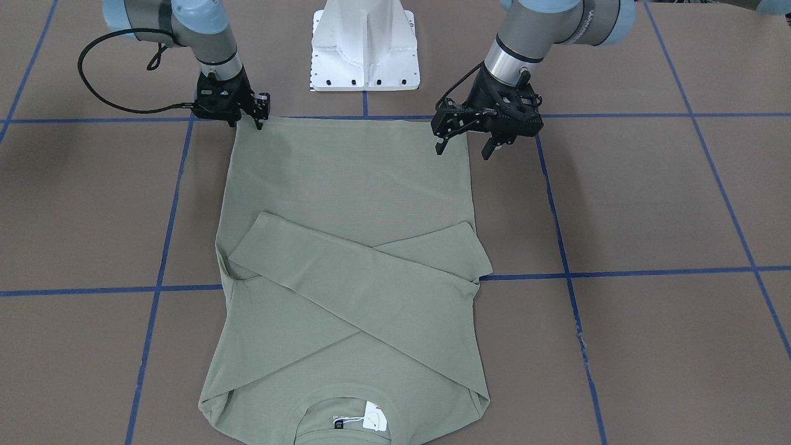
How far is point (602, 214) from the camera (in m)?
0.92
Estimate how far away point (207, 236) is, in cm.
85.6
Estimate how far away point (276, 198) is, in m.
0.89
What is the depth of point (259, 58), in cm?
106.7
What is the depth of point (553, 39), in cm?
56.7
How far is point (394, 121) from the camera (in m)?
0.99
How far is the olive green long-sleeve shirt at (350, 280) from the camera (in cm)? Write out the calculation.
True span ≈ 51.0 cm
Edges: (217, 280), (483, 280)
Apparent span = 483 - 217 = 266 px
Focal length ≈ 430 px
Depth = focal length · true span / apparent span = 430 · 51.0 / 266 = 82.4 cm
